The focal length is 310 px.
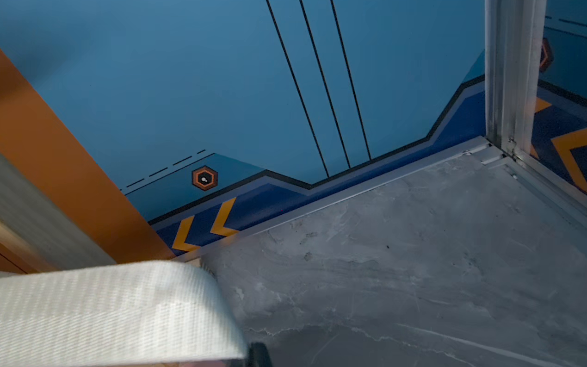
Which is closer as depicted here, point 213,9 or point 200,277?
point 200,277

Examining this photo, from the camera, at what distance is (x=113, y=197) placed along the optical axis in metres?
0.481

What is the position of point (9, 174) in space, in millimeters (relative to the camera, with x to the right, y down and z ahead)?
(-220, -6, 212)

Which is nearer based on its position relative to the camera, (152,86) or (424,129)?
(152,86)

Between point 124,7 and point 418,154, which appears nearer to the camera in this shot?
point 124,7

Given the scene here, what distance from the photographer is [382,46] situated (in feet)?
1.445

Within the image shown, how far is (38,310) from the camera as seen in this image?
0.358ft

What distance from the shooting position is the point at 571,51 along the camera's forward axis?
39.8 centimetres

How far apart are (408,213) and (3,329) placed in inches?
17.48

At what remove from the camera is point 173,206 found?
517 millimetres

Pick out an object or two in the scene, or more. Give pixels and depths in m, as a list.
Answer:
- strap [31, 315]: 0.108 m
- grey floor [463, 271]: 0.379 m

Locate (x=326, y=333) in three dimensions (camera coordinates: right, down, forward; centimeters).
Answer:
(3.5, 16.4, 37.5)

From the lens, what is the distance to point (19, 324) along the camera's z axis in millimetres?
107

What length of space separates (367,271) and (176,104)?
0.333m

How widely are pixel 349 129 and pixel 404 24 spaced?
0.482 feet

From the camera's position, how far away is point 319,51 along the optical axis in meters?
0.426

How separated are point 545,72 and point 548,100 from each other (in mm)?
35

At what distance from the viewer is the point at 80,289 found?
4.37 inches
